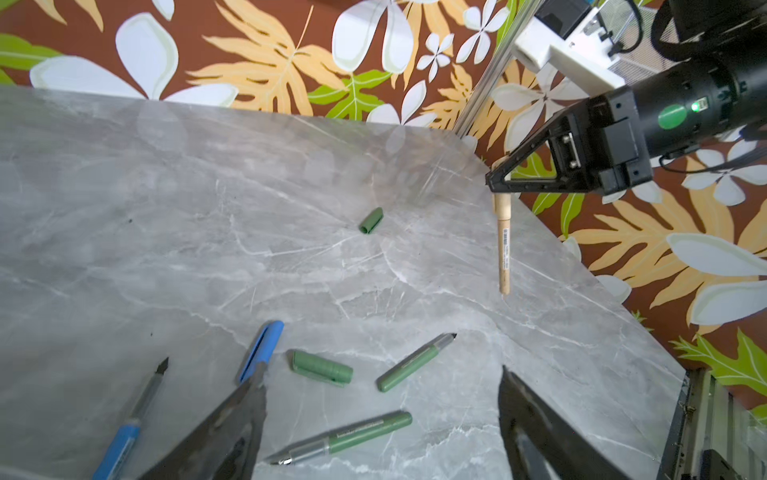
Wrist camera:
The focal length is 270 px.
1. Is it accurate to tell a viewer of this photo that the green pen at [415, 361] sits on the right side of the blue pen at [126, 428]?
yes
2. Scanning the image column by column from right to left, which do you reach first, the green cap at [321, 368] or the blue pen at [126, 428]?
the green cap
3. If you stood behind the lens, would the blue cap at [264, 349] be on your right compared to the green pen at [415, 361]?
no
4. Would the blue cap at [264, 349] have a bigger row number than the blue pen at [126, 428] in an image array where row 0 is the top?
no
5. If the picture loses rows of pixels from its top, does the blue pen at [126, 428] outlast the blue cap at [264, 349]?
yes
